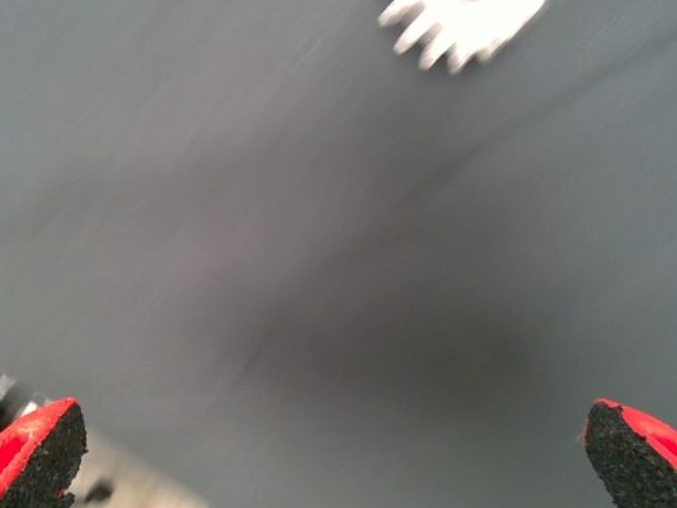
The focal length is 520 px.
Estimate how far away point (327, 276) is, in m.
0.19
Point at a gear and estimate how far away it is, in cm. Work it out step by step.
Pixel: (462, 19)
Endpoints: (380, 17), (533, 17)
Size in the image = 533 − 380 = 153 px
True size ≈ 4.4 cm
Distance = focal length × true size ÷ size in the image = 520 × 4.4 ÷ 153 = 15.0 cm
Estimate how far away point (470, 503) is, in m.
0.23
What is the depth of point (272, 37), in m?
0.16
